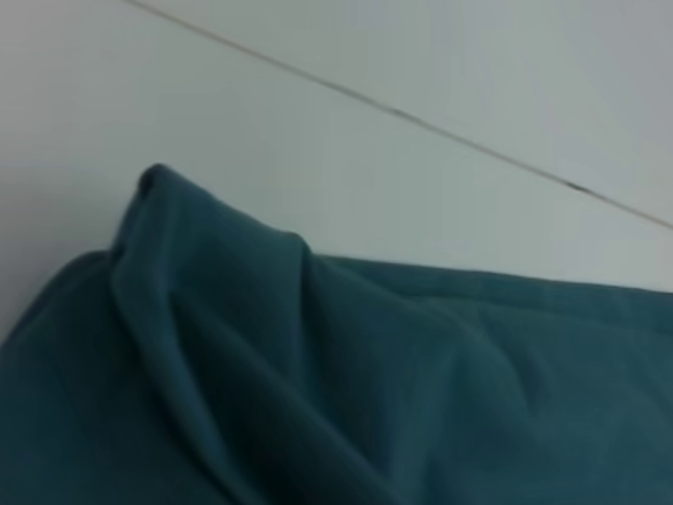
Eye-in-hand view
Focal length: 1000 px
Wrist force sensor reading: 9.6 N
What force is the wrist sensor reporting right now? 9.6 N
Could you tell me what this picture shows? A blurry close-up shows a piece of rumpled cloth lying against a plain, light-coloured surface.
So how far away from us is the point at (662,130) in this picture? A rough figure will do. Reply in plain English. 55 cm, roughly.
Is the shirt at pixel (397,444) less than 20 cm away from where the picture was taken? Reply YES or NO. NO
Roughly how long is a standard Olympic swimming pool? About 50 metres
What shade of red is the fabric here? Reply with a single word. Teal
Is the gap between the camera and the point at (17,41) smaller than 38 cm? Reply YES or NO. YES
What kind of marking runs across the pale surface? A thin dark diagonal line
